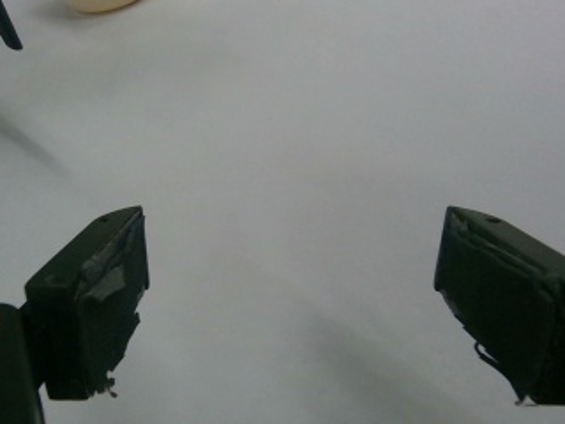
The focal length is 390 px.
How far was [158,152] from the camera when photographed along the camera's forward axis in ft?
0.715

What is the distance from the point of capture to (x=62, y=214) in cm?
19.7

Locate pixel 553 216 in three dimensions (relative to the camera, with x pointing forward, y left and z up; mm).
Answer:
(167, -113, -2)

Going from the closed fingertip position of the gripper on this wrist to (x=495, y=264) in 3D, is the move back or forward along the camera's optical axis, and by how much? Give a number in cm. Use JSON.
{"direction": "back", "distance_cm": 3.3}

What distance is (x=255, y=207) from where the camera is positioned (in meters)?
0.186

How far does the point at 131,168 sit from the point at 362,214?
5.10 inches

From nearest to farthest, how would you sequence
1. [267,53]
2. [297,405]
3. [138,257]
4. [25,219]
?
[138,257] → [297,405] → [25,219] → [267,53]

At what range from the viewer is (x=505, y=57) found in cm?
23.7

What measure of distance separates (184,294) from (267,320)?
0.038 m

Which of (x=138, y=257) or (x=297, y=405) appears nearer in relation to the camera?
(x=138, y=257)

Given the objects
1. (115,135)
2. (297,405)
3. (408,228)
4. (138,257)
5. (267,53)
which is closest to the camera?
(138,257)

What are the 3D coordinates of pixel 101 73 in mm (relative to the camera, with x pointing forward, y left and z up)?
(280, 137, 105)

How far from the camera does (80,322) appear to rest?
0.209 ft

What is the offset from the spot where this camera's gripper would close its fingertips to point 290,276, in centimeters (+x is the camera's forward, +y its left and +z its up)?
(4.9, -0.2, -2.1)

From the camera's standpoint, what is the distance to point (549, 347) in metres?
0.069

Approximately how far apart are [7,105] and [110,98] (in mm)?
83

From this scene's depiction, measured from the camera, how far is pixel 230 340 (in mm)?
148

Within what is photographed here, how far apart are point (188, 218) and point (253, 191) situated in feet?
0.115

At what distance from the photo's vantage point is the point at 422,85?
0.229 meters

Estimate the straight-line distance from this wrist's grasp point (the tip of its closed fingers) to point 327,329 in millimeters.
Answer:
54

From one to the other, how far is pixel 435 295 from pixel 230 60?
0.206 metres

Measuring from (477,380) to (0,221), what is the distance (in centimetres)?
23.4

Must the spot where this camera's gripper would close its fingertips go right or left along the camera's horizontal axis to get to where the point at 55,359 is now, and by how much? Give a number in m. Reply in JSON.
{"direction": "left", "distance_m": 0.041}

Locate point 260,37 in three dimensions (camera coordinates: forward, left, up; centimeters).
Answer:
(28.4, 1.7, 12.9)

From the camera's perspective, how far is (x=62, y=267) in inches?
2.65

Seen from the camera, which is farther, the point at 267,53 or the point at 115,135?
the point at 267,53

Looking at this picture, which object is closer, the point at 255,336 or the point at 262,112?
the point at 255,336
